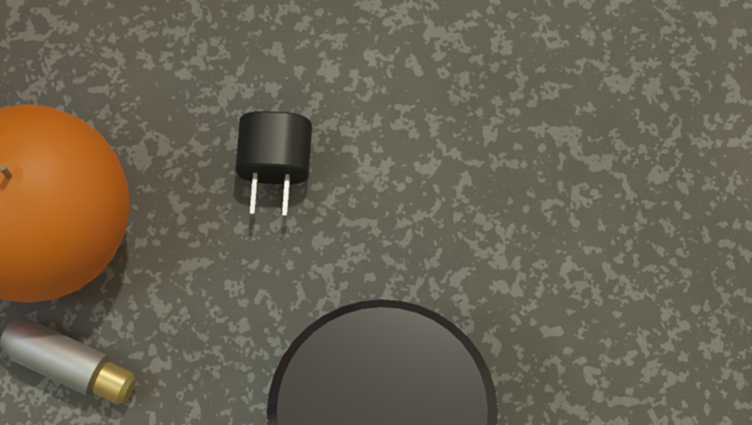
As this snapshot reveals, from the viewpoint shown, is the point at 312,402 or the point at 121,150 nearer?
the point at 312,402

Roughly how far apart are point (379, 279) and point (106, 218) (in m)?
0.11

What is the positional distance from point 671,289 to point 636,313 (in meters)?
0.02

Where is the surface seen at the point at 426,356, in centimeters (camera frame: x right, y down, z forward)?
(1.8, 5.3, 60.3)

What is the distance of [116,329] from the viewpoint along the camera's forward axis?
0.64 m

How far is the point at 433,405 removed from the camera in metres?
0.60

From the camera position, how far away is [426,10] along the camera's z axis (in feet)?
2.23

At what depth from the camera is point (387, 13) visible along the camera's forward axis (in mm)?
680

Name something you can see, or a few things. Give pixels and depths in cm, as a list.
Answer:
- plug (66,361): 62.2 cm

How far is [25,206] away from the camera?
0.59 metres

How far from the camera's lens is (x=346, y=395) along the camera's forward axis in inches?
23.58

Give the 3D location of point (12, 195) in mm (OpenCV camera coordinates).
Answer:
(-130, -6, 587)

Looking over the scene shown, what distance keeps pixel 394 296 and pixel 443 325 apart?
43 millimetres

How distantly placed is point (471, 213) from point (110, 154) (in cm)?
14.5

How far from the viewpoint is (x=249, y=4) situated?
681mm

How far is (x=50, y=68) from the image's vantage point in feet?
2.21

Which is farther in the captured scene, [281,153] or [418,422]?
[281,153]
